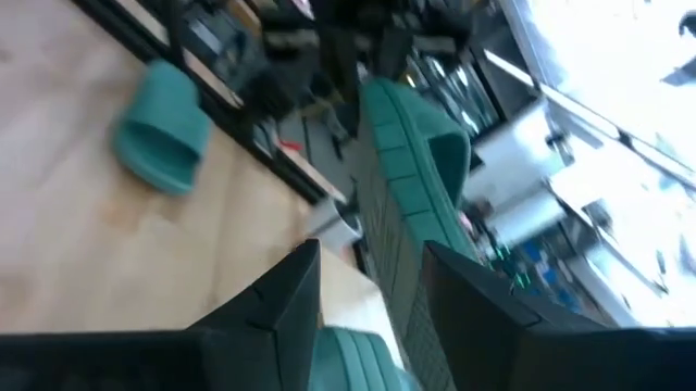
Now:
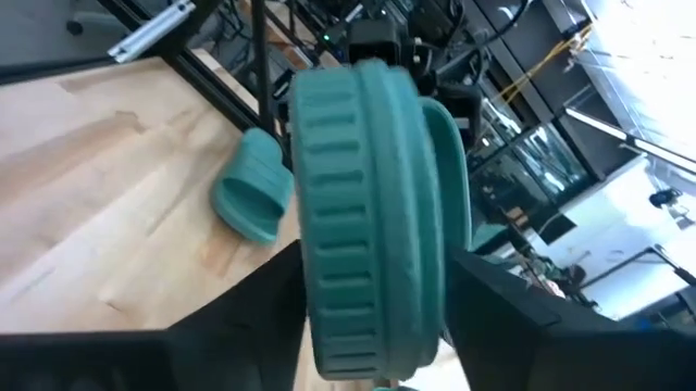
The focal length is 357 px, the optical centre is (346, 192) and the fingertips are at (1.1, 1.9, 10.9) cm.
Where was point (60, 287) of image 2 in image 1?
out of view
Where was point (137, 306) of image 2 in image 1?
[27, 272]
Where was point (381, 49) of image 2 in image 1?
out of view
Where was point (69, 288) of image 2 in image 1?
out of view
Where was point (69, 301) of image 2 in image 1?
out of view
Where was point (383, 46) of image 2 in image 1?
out of view
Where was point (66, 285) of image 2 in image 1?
out of view
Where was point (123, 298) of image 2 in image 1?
[9, 263]
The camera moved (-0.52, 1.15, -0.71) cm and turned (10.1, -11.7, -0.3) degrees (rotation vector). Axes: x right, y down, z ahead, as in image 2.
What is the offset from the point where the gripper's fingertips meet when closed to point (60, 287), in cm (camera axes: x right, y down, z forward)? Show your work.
Match in image 1: out of view, so can't triangulate
Estimated depth ≈ 25.5 cm
Right of the camera ≈ -20.7 cm
Down from the camera ≈ 6.9 cm
Offset = (right, down, depth) − fingertips = (-20.7, 6.9, 25.5) − (1.1, 1.9, 10.9) = (-21.8, 5.0, 14.6) cm
Between the fingers? no
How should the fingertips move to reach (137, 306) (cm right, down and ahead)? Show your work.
Match in image 1: (27, 272)
Lens distortion: small
Corrected for the turn = (27, 272) rotated by (-10.1, 11.7, 0.3) degrees = (127, 323)
Shift in y = 323 − 306 = 17 px
Pixels from centre = 323 − 192 = 131 px
Depth = (focal length × move down − pixels from centre × move ahead) / shift = (357 × 1.15 − 131 × (-0.71)) / 17 = (410.55 − (-93.01)) / 17 = 503.56 / 17 = 29.6 cm
Right of the camera ≈ -17.5 cm
Down from the camera ≈ 9.7 cm
Offset = (right, down, depth) − fingertips = (-17.5, 9.7, 29.6) − (1.1, 1.9, 10.9) = (-18.6, 7.8, 18.7) cm
Between the fingers? no
